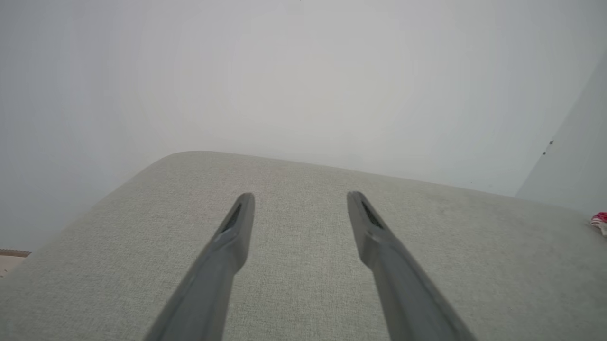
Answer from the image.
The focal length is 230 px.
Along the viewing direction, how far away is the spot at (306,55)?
54 cm.
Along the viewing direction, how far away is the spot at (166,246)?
27 cm.
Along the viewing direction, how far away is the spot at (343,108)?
60 cm.
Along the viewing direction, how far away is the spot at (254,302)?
22 cm.
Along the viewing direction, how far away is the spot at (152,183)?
38 cm.
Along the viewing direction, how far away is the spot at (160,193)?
35 cm.
